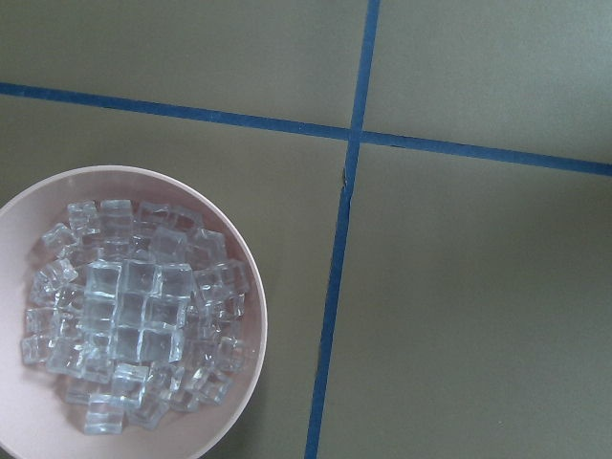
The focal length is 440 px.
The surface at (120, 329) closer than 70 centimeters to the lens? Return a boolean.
True

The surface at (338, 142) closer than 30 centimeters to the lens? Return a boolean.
False

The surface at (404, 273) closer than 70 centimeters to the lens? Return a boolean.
True

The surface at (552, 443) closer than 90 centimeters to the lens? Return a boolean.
True

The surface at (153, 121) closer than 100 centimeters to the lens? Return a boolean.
True

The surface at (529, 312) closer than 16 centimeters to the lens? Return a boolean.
False

